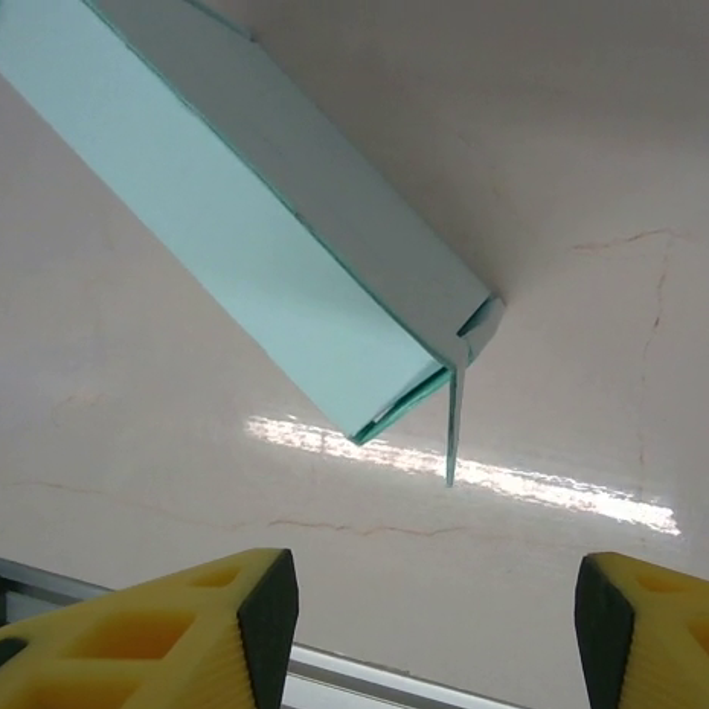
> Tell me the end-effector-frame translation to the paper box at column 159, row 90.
6.9 cm left / 6.7 cm up / 9.3 cm forward
